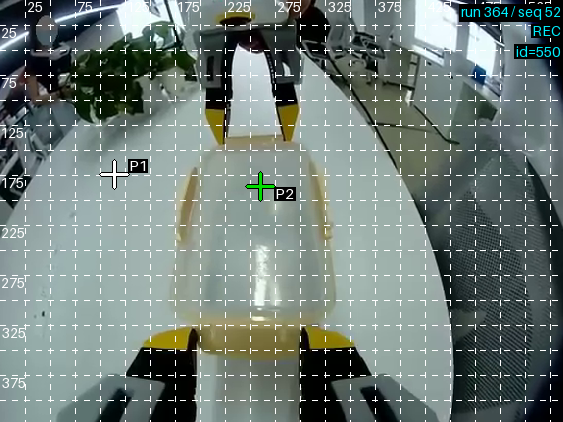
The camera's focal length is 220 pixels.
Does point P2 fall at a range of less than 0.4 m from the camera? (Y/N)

Y

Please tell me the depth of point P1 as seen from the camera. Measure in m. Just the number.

0.355

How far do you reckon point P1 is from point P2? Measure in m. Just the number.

0.375

